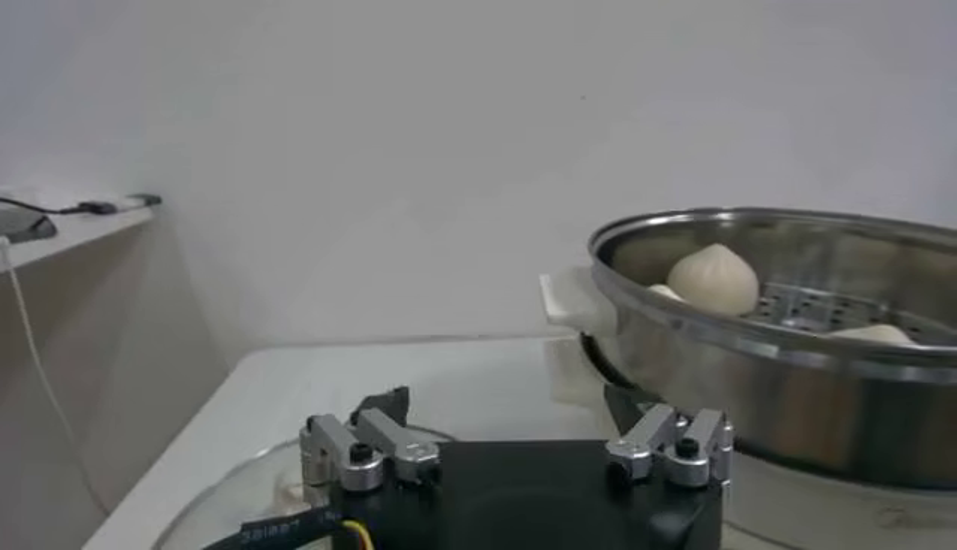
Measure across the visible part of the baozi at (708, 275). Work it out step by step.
Actual span ≈ 6.8 cm
Edge pixels: (684, 257), (752, 308)
Apparent span = √((752 - 684)² + (308 - 257)²) = 85 px
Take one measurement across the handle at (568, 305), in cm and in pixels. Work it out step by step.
Actual span ≈ 4.1 cm
Edge pixels: (544, 310), (606, 298)
Apparent span = √((606 - 544)² + (310 - 298)²) = 63 px
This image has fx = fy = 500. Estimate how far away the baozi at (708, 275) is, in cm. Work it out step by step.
Distance = focal length × actual span / apparent span = 500 × 6.8 / 85 = 40.0 cm
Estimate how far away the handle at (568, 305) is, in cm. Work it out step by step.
Distance = focal length × actual span / apparent span = 500 × 4.1 / 63 = 32.5 cm
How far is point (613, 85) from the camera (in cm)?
60.2
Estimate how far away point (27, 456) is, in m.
0.768
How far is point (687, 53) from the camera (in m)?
0.588
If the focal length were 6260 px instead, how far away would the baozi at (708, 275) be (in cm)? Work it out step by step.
Distance = focal length × actual span / apparent span = 6260 × 6.8 / 85 = 500.8 cm
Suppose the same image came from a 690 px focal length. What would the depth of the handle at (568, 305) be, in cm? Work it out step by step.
Distance = focal length × actual span / apparent span = 690 × 4.1 / 63 = 44.9 cm
